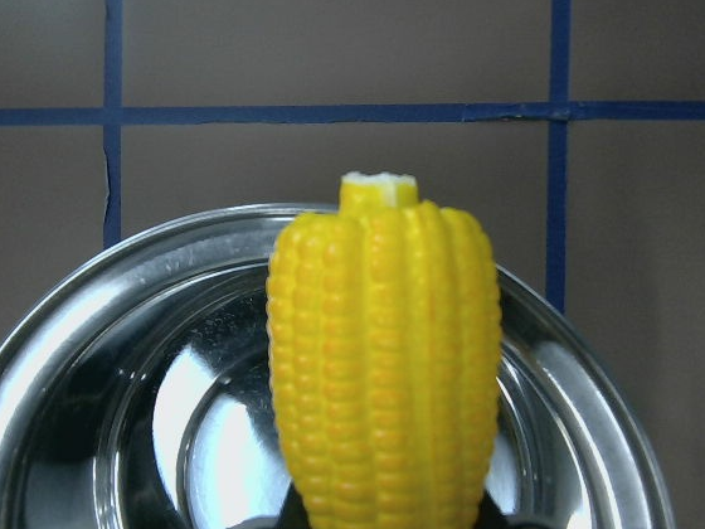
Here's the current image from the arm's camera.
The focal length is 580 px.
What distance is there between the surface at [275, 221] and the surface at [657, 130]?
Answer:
Approx. 0.227 m
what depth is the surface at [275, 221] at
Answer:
Approx. 0.190 m
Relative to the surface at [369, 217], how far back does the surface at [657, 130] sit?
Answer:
Approx. 0.179 m
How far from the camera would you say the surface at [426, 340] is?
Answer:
Approx. 0.124 m
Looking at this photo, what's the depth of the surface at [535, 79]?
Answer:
Approx. 0.313 m
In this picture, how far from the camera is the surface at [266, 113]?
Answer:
Approx. 0.318 m
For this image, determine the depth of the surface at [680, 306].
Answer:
Approx. 0.309 m
